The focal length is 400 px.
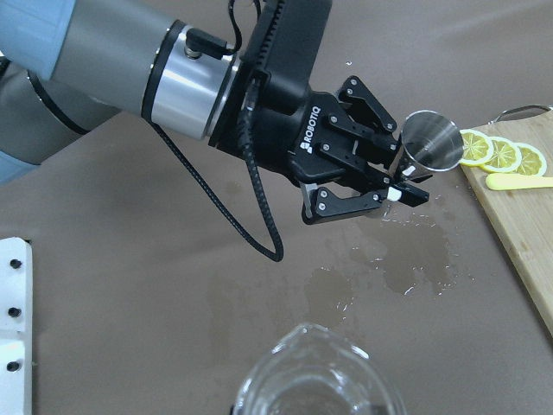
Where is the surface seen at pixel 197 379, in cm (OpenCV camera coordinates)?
(-8.9, 19.3, 44.5)

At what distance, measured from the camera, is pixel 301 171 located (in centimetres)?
28.1

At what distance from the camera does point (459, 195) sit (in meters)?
0.542

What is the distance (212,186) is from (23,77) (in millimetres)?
299

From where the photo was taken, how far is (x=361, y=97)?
31.6 cm

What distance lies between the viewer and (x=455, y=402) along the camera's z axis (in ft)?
1.410

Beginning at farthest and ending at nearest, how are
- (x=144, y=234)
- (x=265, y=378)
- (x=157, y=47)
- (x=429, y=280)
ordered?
1. (x=144, y=234)
2. (x=429, y=280)
3. (x=265, y=378)
4. (x=157, y=47)

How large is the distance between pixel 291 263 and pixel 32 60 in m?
0.353

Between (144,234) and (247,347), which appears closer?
(247,347)

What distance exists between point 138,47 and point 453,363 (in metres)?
0.443

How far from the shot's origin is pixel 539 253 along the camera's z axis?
48.6 cm

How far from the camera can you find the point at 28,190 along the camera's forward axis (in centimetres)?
55.9

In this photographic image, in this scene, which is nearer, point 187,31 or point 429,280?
point 187,31

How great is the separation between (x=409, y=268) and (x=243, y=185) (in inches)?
9.65

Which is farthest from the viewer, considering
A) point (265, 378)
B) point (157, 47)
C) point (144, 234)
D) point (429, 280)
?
point (144, 234)

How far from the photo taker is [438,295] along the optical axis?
482 millimetres

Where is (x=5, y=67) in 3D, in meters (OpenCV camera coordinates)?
(-0.197, -0.100, 0.288)

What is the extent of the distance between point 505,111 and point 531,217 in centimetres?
18.5

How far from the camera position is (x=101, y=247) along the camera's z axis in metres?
0.519

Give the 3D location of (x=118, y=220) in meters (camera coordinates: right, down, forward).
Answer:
(-0.213, 0.020, 0.536)

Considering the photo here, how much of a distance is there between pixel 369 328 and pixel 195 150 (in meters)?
0.341

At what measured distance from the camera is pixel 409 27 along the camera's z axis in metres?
0.693

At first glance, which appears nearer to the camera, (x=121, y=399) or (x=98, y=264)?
(x=121, y=399)
